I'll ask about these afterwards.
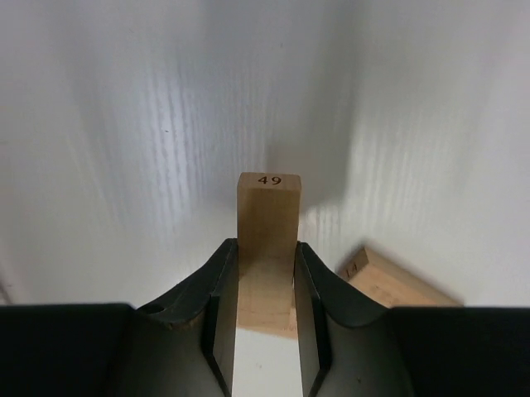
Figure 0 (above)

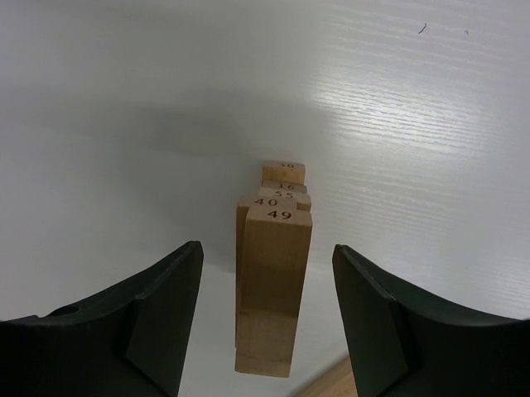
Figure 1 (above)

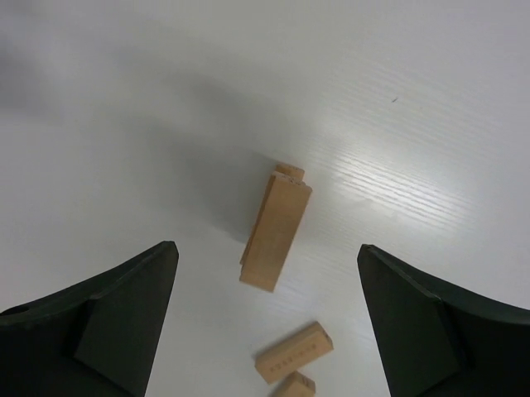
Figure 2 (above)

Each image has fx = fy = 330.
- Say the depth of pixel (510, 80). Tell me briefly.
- Pixel (510, 80) sits about 25.2 centimeters away.
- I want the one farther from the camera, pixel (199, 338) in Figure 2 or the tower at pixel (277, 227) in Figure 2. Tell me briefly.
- That's pixel (199, 338) in Figure 2.
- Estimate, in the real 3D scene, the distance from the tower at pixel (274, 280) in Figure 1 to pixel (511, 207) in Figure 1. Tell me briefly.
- Looks like 16.8 centimeters.
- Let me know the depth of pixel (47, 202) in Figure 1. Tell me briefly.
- 21.2 centimeters or so.
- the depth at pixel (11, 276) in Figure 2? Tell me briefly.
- Around 32.1 centimeters.
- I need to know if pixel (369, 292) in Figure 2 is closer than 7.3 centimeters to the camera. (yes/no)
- No.
